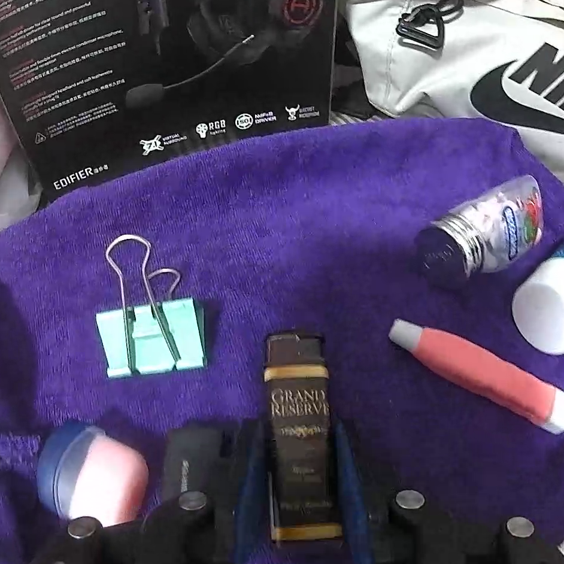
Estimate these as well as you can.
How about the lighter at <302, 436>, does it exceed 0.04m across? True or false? False.
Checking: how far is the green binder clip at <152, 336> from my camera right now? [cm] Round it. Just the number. 13
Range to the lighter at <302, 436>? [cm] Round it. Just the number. 12
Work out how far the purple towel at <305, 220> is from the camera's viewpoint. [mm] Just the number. 180
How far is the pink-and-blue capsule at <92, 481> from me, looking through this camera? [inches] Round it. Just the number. 4
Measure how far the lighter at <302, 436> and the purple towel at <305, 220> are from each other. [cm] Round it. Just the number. 11
